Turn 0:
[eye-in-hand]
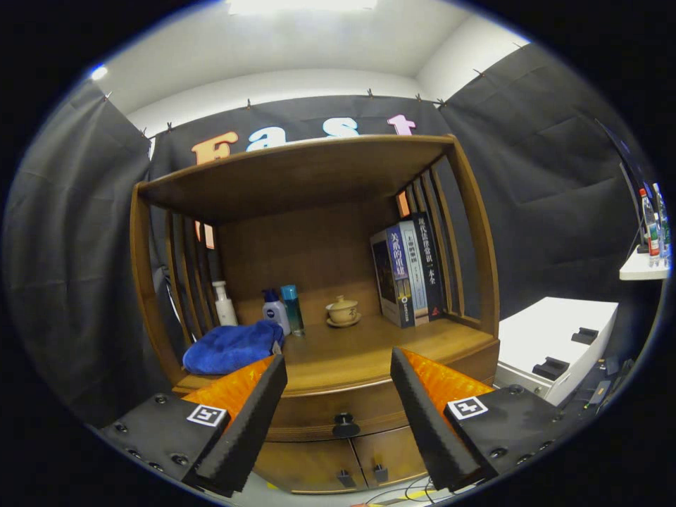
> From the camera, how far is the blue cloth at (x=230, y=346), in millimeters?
351 mm
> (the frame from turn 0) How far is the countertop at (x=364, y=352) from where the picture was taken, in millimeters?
391 mm
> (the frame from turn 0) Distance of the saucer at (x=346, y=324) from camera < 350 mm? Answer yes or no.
no
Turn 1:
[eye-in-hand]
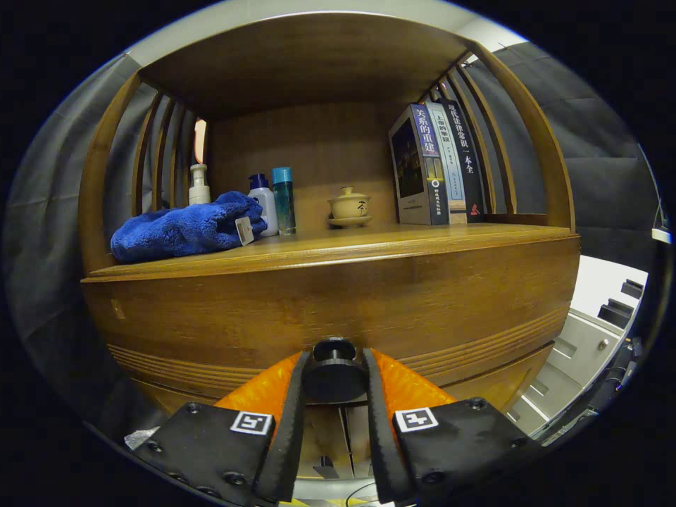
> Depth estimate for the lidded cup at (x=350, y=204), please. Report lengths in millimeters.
428 mm
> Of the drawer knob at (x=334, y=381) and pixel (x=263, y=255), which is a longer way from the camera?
pixel (x=263, y=255)
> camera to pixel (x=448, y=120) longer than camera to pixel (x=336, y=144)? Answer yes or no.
no
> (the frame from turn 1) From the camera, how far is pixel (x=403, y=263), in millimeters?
153 mm
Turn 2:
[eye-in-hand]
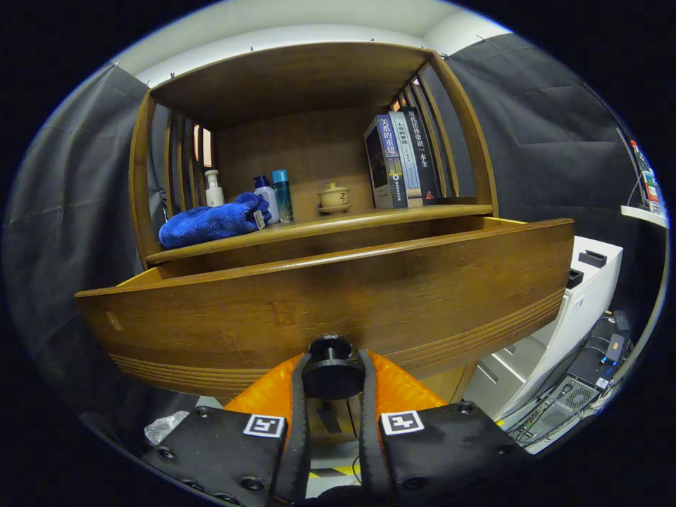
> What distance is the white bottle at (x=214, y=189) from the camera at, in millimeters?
506 mm
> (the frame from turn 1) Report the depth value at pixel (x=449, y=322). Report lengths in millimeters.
158 mm
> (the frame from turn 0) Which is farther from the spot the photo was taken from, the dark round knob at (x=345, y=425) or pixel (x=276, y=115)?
pixel (x=276, y=115)
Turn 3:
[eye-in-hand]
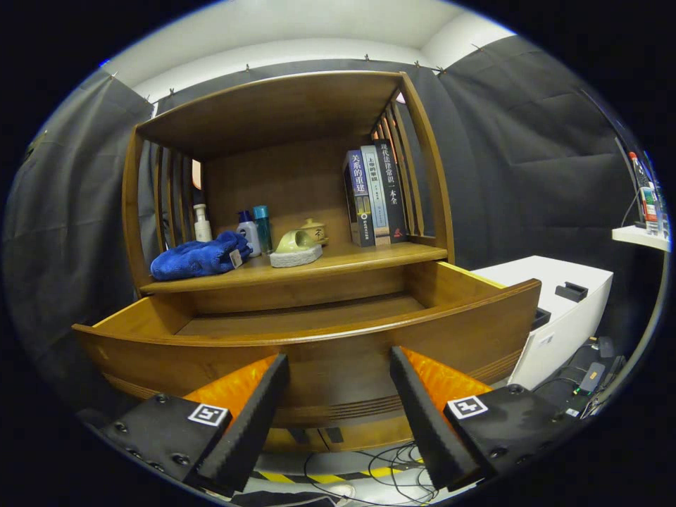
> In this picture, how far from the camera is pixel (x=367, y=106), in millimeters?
458 mm
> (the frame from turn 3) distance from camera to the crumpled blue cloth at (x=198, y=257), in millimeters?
359 mm
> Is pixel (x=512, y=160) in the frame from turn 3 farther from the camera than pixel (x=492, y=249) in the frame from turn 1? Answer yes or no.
yes
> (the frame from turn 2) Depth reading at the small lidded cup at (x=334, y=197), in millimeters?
556 mm
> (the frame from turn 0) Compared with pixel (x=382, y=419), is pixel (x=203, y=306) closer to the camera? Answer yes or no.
no
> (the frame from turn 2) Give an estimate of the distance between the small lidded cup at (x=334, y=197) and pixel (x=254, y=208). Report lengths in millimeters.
221 mm
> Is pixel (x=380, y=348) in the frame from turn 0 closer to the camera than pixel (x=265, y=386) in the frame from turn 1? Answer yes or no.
no
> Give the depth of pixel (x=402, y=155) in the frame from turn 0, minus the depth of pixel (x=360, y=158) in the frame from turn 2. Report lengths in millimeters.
-229 mm
